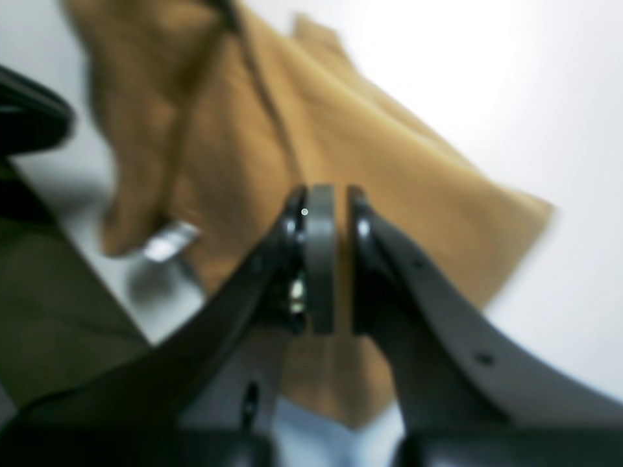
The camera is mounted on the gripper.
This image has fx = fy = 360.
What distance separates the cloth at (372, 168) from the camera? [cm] Roughly 19.4cm from the viewpoint.
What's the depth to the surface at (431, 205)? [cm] Around 18.7cm.
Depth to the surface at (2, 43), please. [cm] It's roughly 24.2cm from the lens.
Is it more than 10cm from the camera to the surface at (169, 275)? yes
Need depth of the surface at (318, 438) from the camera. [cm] Around 21.8cm.
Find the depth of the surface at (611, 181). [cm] Close to 18.2cm.
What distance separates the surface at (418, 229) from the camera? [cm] That's 18.5cm.
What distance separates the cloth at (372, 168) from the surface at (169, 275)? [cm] Looks like 14.0cm.
